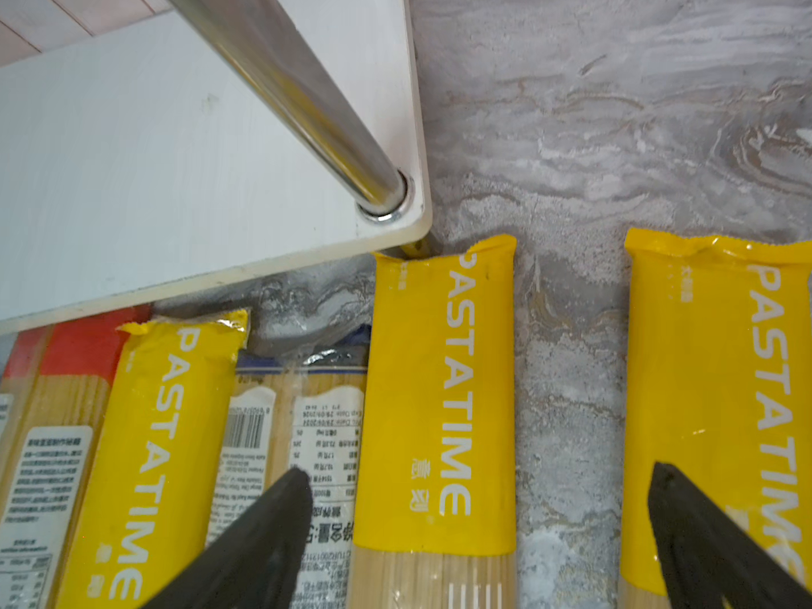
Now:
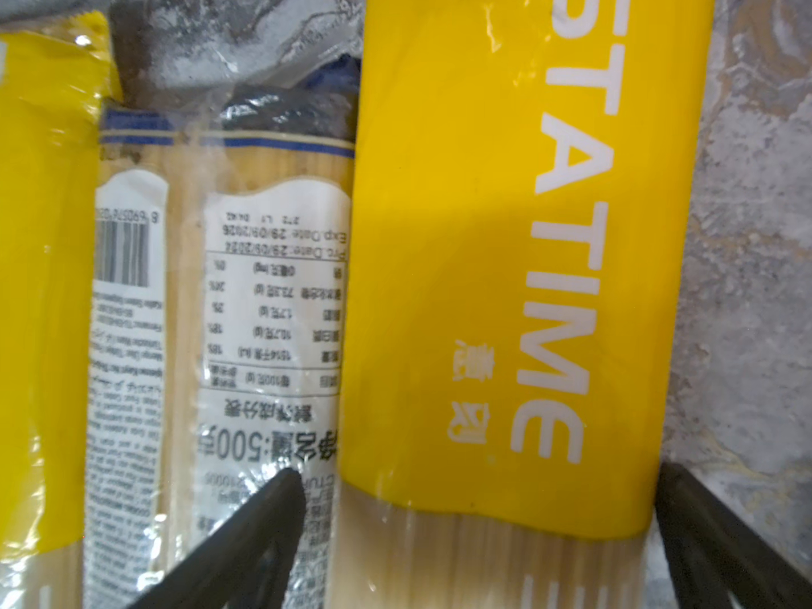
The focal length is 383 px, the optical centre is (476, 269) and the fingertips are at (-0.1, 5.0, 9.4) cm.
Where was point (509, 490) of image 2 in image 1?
[439, 535]
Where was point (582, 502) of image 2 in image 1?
[473, 534]
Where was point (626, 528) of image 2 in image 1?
[498, 549]
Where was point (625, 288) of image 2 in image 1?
[483, 427]
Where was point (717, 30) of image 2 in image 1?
[524, 308]
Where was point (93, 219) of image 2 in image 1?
[227, 413]
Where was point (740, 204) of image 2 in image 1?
[543, 383]
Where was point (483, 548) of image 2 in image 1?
[429, 568]
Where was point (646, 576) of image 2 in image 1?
[524, 596]
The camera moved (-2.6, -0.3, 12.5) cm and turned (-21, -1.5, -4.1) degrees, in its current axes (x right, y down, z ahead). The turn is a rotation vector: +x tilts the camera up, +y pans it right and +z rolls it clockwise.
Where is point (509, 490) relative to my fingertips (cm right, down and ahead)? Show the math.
In image 1: (439, 535)
Lens distortion: small, but non-square pixels can throw off triangulation
Depth by eye ≈ 8.5 cm
Right of the camera ≈ 0.7 cm
Down from the camera ≈ 4.6 cm
Offset = (right, down, depth) − fingertips = (0.7, 4.6, 8.5) − (-0.1, 5.0, 9.4) = (0.8, -0.4, -0.9) cm
Between the fingers? yes
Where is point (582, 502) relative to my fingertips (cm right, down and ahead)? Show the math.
In image 1: (473, 534)
Lens distortion: small, but non-square pixels can throw off triangulation
Depth by eye ≈ 8.3 cm
Right of the camera ≈ 2.3 cm
Down from the camera ≈ 4.7 cm
Offset = (right, down, depth) − fingertips = (2.3, 4.7, 8.3) − (-0.1, 5.0, 9.4) = (2.4, -0.3, -1.1) cm
Between the fingers? maybe
